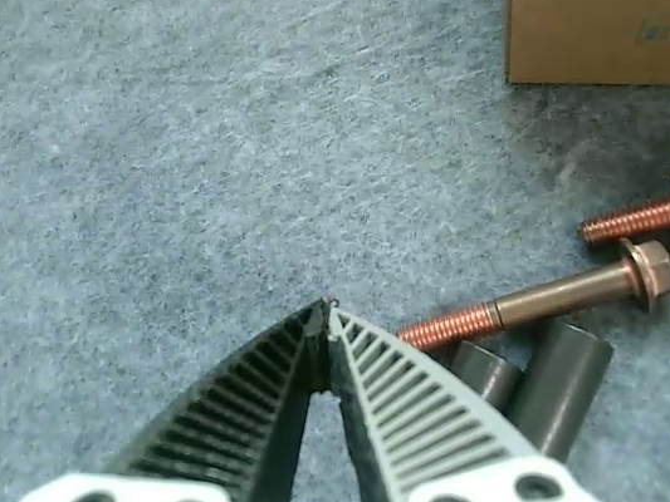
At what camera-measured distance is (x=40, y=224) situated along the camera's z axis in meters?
0.21

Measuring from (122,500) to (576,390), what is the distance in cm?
10.4

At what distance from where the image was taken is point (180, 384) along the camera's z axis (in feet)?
0.58

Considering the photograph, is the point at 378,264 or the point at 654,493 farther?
the point at 378,264

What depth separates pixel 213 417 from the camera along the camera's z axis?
96 mm

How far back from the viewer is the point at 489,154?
171mm

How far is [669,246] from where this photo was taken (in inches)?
5.85

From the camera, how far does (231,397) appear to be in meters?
0.10

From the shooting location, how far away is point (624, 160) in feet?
0.52

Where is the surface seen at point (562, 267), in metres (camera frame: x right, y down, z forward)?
(0.064, 0.005, 0.156)

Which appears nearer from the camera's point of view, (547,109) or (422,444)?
(422,444)

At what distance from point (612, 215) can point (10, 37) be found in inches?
9.58

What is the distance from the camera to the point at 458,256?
165 mm

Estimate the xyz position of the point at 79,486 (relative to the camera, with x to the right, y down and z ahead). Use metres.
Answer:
(-0.033, 0.031, 0.077)

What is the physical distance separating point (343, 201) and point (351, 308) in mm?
34

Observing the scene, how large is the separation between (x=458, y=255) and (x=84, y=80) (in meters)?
0.16

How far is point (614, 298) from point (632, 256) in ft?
0.04

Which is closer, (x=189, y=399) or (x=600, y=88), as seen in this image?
(x=189, y=399)

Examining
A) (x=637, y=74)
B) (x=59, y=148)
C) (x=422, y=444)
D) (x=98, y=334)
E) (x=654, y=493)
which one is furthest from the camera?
(x=59, y=148)

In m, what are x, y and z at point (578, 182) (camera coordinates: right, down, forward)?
(0.071, -0.020, 0.161)

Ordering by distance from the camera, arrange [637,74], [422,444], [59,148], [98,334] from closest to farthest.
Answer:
[422,444], [637,74], [98,334], [59,148]

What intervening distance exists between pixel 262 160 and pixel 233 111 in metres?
0.02

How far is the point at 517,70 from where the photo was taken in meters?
0.17
